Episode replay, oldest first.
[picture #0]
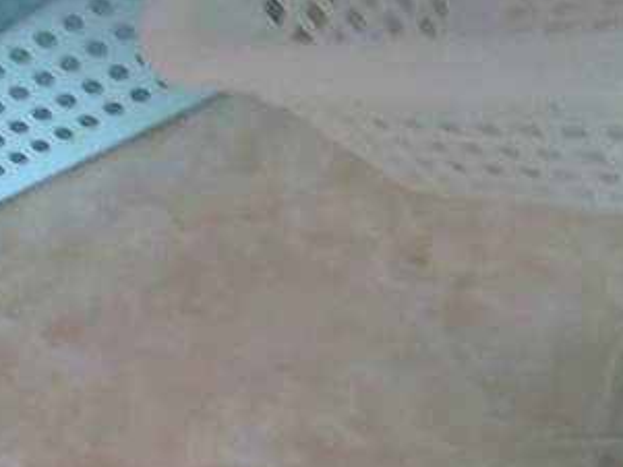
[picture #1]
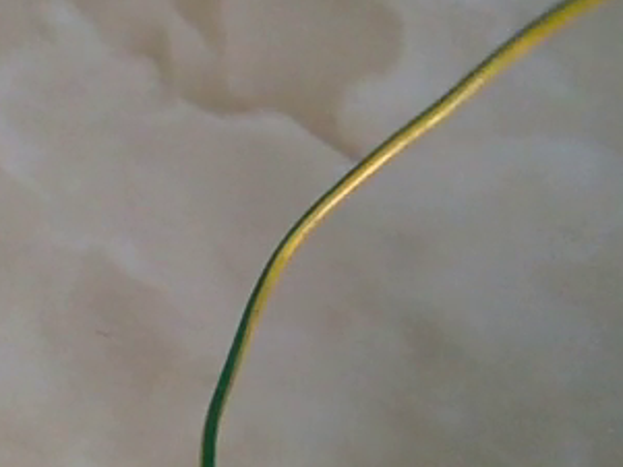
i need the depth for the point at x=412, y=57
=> ~131mm
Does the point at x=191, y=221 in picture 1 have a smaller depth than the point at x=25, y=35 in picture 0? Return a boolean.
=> True
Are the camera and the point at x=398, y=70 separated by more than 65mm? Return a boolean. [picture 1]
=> True
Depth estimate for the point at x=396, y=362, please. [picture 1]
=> ~123mm
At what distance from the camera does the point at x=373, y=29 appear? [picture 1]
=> ~132mm
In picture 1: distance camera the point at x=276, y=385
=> ~125mm
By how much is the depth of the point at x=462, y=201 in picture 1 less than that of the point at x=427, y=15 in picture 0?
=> 173mm
